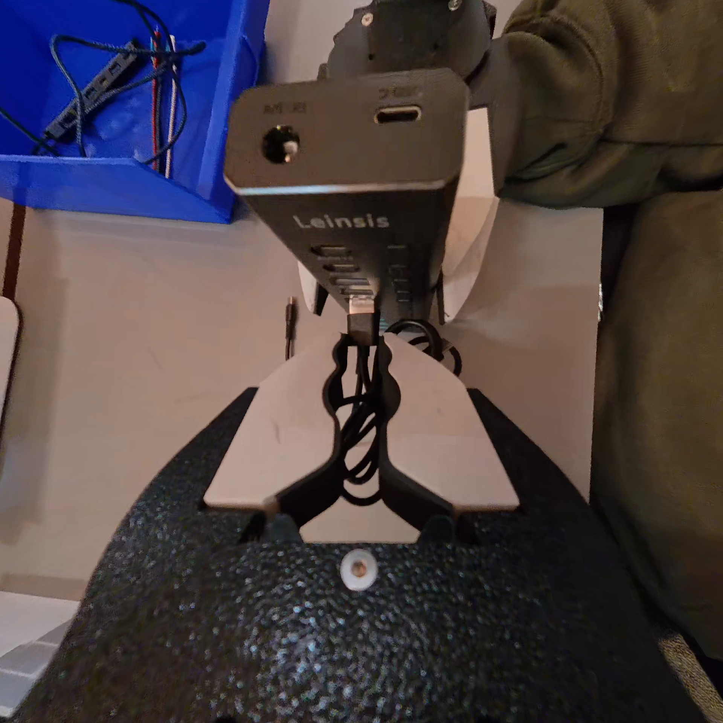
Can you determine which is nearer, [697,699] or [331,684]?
[331,684]

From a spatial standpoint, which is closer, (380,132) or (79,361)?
(380,132)

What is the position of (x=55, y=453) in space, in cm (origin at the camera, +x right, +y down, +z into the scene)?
(-32.0, 9.7, 31.8)

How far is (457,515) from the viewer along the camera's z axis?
6.2 centimetres

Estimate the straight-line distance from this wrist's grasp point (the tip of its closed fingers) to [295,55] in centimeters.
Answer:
32.2

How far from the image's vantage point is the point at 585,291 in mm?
227

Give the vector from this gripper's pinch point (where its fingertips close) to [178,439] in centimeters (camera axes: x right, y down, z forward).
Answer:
(-17.4, 8.5, 14.7)

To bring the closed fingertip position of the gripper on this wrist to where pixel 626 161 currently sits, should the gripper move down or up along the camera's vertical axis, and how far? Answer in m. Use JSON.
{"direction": "up", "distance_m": 0.117}

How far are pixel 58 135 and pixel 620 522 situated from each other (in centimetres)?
63.7

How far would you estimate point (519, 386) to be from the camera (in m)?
0.232

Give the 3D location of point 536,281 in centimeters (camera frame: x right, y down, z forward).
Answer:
(13.5, -6.1, 23.4)

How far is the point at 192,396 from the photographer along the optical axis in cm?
29.0

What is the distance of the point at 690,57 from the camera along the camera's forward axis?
6.30 inches

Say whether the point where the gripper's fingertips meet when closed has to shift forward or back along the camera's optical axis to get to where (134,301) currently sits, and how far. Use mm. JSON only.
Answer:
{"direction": "forward", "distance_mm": 167}

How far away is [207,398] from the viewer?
0.287 m

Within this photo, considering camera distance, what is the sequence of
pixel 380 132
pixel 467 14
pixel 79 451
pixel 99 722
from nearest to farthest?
pixel 99 722, pixel 380 132, pixel 467 14, pixel 79 451

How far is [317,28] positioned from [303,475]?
40.3 centimetres

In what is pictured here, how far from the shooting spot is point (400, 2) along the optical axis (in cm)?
14.0

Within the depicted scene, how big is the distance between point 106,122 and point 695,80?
1.623 ft

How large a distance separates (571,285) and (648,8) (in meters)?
0.145

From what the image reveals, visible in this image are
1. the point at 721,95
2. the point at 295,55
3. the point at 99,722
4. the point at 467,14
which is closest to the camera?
the point at 99,722

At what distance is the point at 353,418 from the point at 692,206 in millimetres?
278

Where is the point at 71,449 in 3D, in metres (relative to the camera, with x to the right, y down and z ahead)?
(-0.300, 0.091, 0.314)

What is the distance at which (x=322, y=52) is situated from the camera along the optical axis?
28.2 centimetres

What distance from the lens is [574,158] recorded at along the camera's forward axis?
19.4 cm

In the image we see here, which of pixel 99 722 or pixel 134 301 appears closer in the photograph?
pixel 99 722

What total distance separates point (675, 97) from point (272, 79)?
0.314 m
